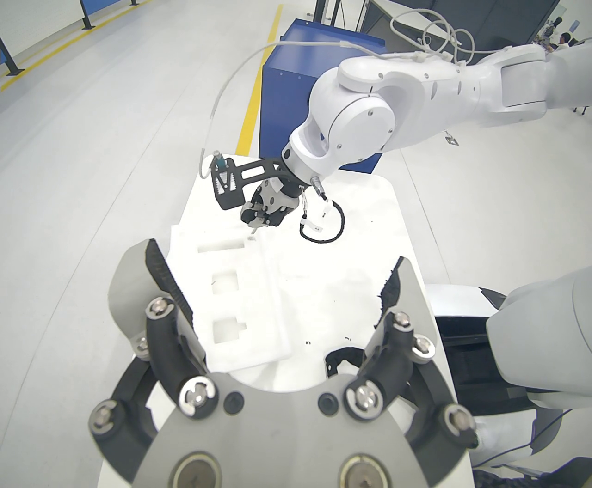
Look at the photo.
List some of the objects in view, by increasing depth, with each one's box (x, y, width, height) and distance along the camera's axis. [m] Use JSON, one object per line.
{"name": "white foam tray", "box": [167, 224, 124, 148], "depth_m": 0.442}
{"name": "blue metal cabinet", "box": [259, 19, 127, 154], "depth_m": 0.574}

